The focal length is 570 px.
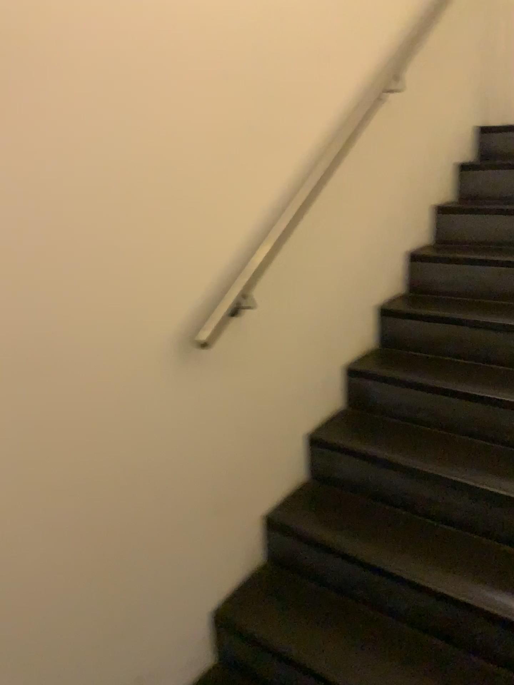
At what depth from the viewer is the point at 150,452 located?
138cm

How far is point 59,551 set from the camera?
3.93ft

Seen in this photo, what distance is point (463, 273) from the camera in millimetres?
2275

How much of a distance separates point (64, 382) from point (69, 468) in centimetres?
18

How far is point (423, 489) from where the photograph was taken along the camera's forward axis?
174 centimetres

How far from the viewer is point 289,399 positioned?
6.12ft

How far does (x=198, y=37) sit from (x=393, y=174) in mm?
1185

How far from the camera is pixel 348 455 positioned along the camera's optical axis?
1.88 m

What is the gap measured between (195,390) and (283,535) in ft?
2.02

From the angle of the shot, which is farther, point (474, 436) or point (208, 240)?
point (474, 436)

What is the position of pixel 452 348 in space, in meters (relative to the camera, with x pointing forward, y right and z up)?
(2.12, 0.73, -0.05)

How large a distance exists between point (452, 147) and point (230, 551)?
2.14 meters

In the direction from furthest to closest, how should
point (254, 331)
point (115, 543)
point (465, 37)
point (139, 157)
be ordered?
point (465, 37), point (254, 331), point (115, 543), point (139, 157)

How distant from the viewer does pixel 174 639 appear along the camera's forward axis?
5.11 ft

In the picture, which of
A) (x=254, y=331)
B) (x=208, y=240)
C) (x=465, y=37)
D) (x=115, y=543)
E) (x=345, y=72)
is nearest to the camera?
(x=115, y=543)

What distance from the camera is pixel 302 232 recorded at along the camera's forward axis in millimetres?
1787

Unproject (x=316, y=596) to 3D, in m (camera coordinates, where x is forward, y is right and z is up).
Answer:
(1.69, 0.18, -0.78)

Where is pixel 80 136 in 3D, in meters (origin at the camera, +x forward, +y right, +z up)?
(1.10, -0.34, 0.38)

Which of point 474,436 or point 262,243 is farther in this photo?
point 474,436

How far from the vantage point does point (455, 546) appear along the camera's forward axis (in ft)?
5.34

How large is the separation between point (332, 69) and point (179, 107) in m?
0.72

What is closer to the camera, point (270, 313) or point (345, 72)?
point (270, 313)

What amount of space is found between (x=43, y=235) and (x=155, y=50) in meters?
0.48
